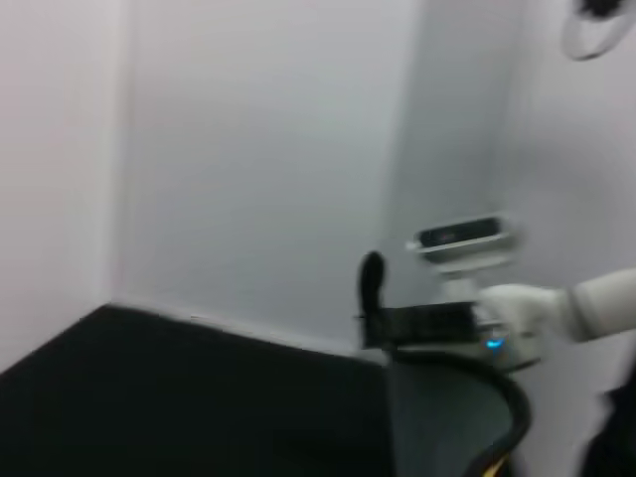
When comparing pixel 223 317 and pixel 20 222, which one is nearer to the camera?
pixel 20 222

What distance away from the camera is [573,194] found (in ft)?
2.977

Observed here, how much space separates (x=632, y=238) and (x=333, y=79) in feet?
1.576

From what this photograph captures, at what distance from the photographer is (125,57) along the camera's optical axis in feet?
2.836

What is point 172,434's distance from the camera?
63.9cm

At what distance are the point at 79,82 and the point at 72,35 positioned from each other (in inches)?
2.32

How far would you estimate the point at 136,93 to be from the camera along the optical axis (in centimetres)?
87.5

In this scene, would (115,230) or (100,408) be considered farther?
(115,230)

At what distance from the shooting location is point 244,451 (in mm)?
636

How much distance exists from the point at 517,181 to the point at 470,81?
0.175 metres

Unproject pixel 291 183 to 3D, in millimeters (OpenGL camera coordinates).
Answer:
(-29, 86, -893)

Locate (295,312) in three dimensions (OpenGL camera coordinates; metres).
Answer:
(-0.024, -0.110, -0.930)

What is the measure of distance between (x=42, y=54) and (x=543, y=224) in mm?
726

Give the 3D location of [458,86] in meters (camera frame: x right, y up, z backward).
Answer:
(0.214, 0.224, -0.884)

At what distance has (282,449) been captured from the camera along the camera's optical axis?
653 millimetres

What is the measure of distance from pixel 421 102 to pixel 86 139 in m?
0.468

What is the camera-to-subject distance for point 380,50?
33.96 inches

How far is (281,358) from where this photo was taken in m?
0.861

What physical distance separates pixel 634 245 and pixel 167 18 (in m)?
0.731

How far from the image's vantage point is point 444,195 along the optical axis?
2.987 feet
